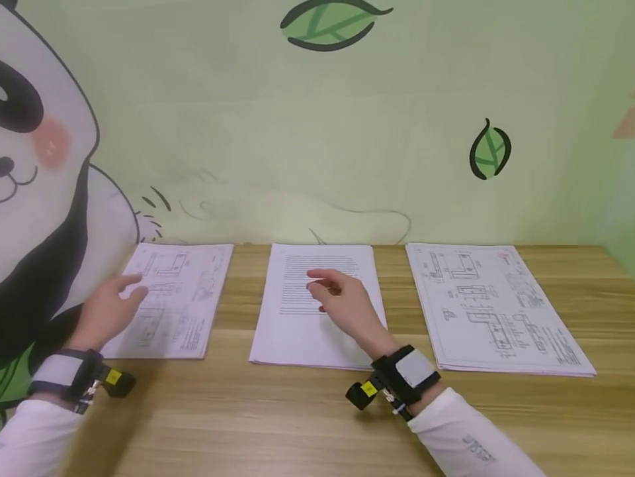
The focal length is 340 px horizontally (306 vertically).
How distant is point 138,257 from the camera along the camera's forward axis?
71.8 cm

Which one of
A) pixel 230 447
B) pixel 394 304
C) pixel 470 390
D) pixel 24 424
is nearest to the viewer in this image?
pixel 24 424

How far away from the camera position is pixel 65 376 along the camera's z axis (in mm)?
347

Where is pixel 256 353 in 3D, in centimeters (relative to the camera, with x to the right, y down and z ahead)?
(-9.6, 20.1, 53.4)

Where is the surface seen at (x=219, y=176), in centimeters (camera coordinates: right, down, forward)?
(-19.0, -13.2, 64.6)

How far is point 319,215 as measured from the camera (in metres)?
0.71

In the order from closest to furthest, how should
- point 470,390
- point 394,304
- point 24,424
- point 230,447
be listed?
point 24,424, point 230,447, point 470,390, point 394,304

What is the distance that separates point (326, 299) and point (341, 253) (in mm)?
278

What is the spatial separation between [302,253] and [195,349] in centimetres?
29.8

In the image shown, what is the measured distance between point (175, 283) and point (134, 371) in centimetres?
19.8

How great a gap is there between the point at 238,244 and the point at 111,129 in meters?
0.35

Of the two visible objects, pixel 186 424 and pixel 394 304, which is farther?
pixel 394 304

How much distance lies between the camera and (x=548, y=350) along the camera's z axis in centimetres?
54.7

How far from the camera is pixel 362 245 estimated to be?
29.55 inches

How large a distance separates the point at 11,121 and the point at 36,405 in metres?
0.41

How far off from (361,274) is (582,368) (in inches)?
13.88

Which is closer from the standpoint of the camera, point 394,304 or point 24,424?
point 24,424

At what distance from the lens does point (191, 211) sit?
697 millimetres

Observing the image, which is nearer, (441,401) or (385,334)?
(441,401)

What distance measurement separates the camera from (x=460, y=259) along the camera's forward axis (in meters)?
0.71

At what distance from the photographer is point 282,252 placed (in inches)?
28.55

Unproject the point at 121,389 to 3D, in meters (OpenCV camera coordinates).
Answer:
(-0.247, 0.212, 0.412)

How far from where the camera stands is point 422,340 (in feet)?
1.86
